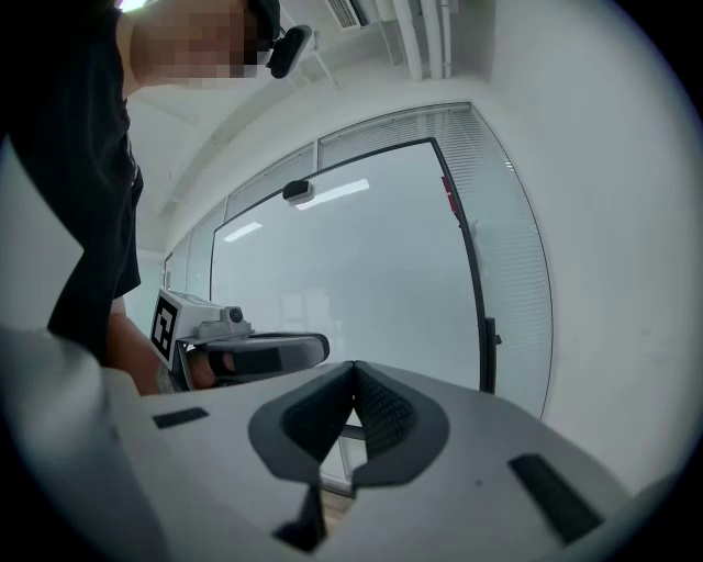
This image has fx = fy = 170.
3D distance between pixel 480,325 and pixel 415,369 (millimetres)	199
nearer to lens (pixel 427,391 / pixel 221,188)	pixel 427,391
pixel 415,369 range from camera (millimetres)	391
distance camera to pixel 482,167 (millimetres)	616
pixel 480,325 range from camera (millimetres)	339
